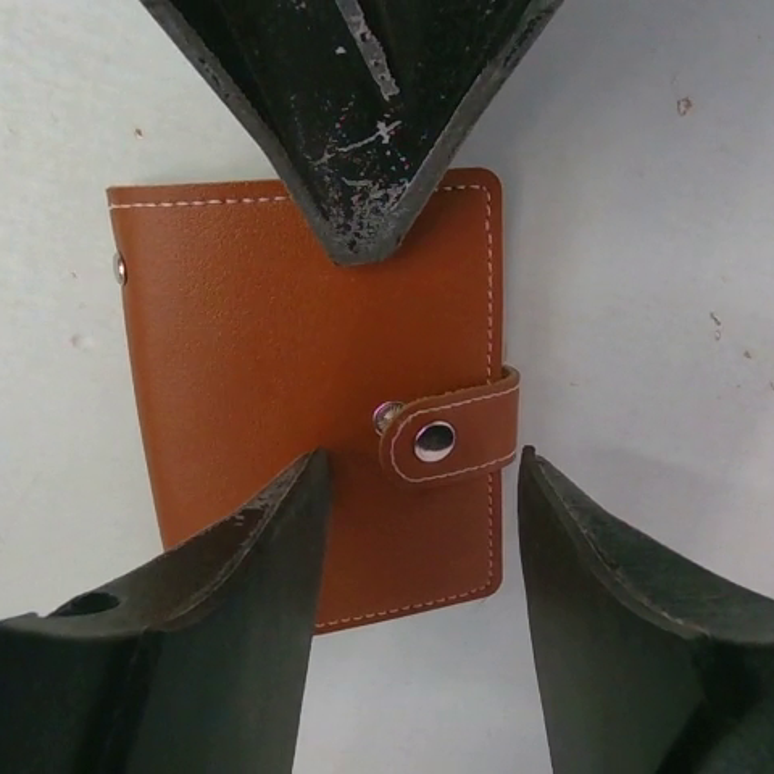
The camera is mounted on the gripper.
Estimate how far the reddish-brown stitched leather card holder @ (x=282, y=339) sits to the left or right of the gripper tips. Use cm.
left 2.8cm
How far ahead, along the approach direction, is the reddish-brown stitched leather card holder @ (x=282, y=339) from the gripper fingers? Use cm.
1.5cm
